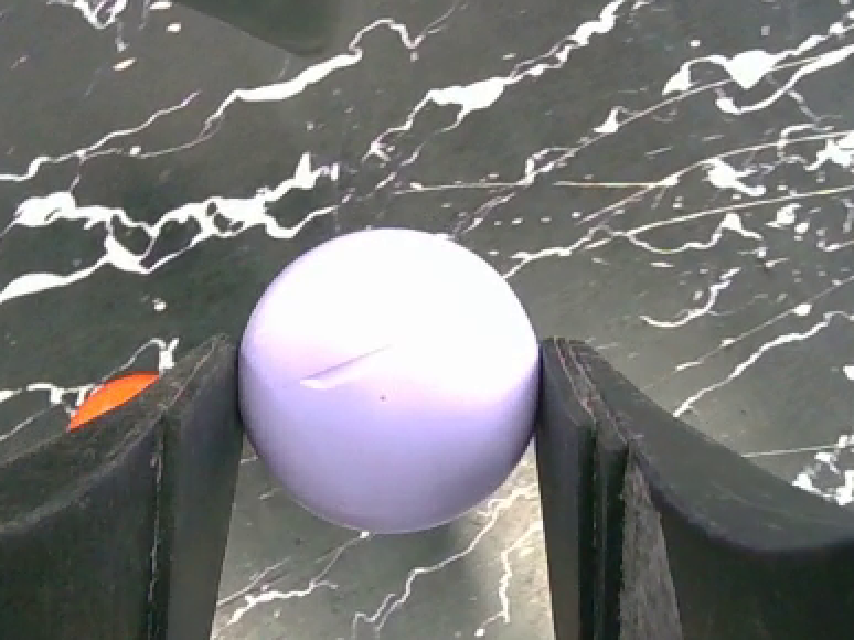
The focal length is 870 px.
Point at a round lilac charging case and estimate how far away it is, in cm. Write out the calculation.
Pixel: (387, 378)
Edge pixels: (389, 228), (389, 532)
Span in pixels = 532 − 228 = 304 px
Real span ≈ 4.9 cm
Depth = focal length × real span / span in pixels = 870 × 4.9 / 304 = 14.0 cm
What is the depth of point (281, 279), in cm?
14.1
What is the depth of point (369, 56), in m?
0.34
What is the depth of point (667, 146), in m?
0.33
